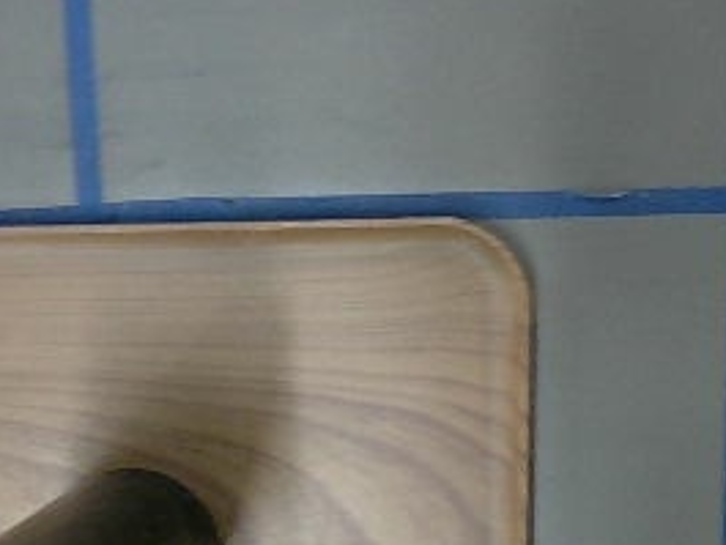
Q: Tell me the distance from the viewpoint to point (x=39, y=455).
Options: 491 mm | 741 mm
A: 491 mm
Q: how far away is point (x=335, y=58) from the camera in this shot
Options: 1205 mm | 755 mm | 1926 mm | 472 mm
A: 472 mm
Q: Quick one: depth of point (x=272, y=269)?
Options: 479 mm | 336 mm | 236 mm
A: 479 mm
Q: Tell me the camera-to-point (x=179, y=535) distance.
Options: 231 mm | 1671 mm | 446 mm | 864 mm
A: 446 mm
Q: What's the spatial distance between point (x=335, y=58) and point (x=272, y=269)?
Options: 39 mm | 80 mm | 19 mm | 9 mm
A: 80 mm
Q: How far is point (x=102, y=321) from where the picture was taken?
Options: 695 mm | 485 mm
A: 485 mm
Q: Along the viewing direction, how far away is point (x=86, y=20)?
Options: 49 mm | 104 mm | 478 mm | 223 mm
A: 478 mm
